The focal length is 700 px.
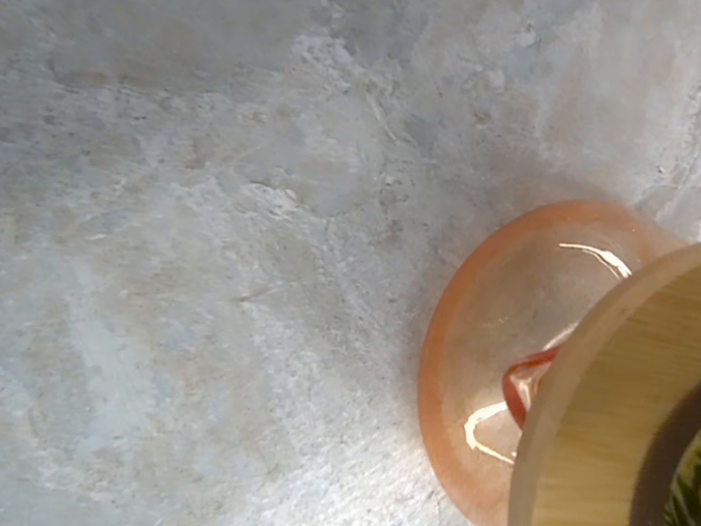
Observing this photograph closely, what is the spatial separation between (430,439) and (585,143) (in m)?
0.101

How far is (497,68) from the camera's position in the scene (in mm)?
211

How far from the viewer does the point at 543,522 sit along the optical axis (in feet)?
0.401

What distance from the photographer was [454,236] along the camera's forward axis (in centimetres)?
21.7

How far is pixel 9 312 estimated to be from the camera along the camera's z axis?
206 millimetres

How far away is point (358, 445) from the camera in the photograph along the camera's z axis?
0.729ft

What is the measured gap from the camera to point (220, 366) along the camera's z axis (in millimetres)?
214

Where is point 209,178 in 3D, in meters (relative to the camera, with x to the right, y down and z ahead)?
(-0.035, -0.022, 0.206)

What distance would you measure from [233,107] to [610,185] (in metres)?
0.119

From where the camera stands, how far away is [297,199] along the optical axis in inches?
8.25

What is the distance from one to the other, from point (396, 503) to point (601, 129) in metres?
0.130

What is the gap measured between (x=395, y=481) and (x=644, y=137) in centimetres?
13.3

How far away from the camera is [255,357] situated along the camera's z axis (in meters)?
0.215

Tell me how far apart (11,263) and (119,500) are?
6.5 centimetres

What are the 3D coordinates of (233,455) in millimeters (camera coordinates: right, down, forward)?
(-30, 50, 218)

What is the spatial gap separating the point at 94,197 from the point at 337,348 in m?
0.074

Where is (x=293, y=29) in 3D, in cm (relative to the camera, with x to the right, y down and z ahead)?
(-1.4, -6.2, 20.3)

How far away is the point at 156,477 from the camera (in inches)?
8.52
